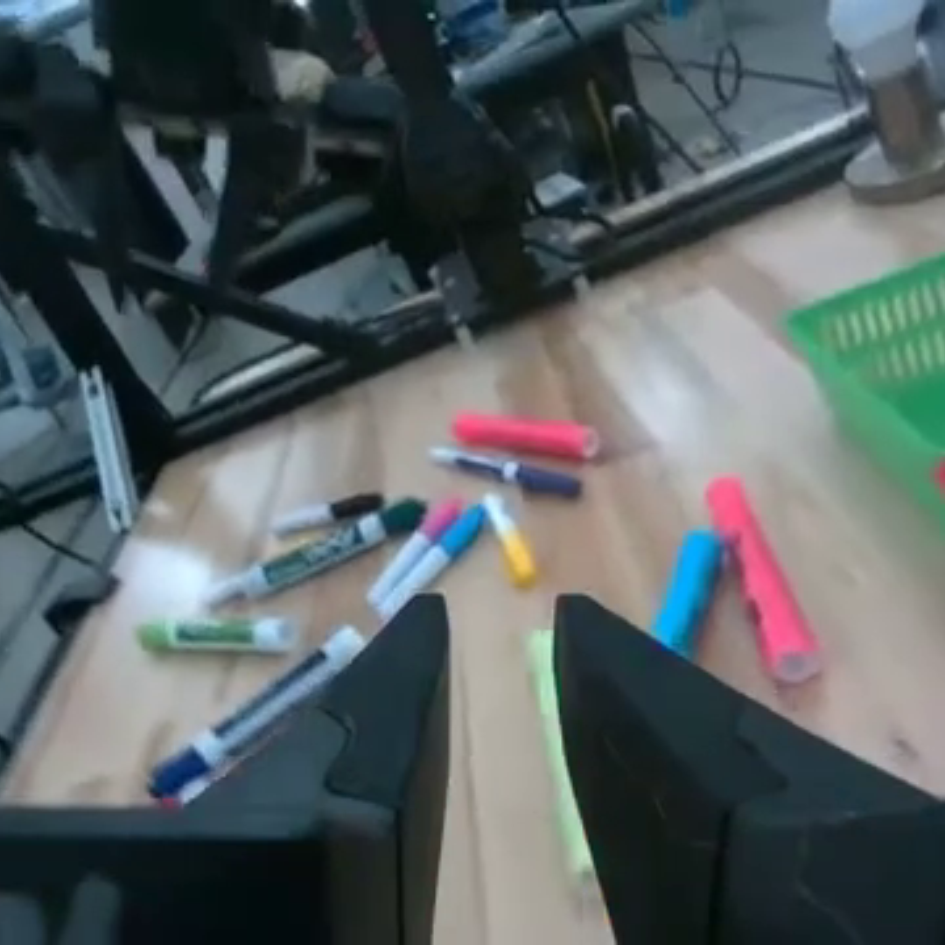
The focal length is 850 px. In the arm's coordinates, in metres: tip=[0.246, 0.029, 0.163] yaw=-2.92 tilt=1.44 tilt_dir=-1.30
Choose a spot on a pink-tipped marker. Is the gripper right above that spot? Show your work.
Pink-tipped marker: at (447, 510)
Where the gripper would land: below the picture
Offset right in the picture: about -0.061 m
Offset up in the picture: about 0.344 m
Picture right, in the arm's axes = (cos(yaw), sin(yaw)) = (cos(-2.92), sin(-2.92)) = (-0.976, -0.220)
Picture up, in the arm's axes = (-sin(yaw), cos(yaw)) = (0.220, -0.976)
Move = offset right * picture right + offset up * picture up = -0.061 * (-0.976, -0.220) + 0.344 * (0.220, -0.976) = (0.135, -0.322) m
Goal = tip + move = (0.246, 0.029) + (0.135, -0.322) = (0.381, -0.293) m
Length of the move = sqrt(0.135^2 + (-0.322)^2) = 0.349 m
Lined up (within 0.02 m)? 0.349 >= 0.02, so no
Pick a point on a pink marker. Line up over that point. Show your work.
Pink marker: at (791, 654)
Where the gripper would land: below the picture
Offset right in the picture: about 0.068 m
Offset up in the picture: about 0.149 m
Picture right, in the arm's axes = (cos(yaw), sin(yaw)) = (cos(-2.92), sin(-2.92)) = (-0.976, -0.220)
Picture up, in the arm's axes = (-sin(yaw), cos(yaw)) = (0.220, -0.976)
Move = offset right * picture right + offset up * picture up = 0.068 * (-0.976, -0.220) + 0.149 * (0.220, -0.976) = (-0.034, -0.160) m
Goal = tip + move = (0.246, 0.029) + (-0.034, -0.160) = (0.212, -0.131) m
Length of the move = sqrt((-0.034)^2 + (-0.160)^2) = 0.164 m
Lined up already (within 0.02 m)? 0.164 >= 0.02, so no
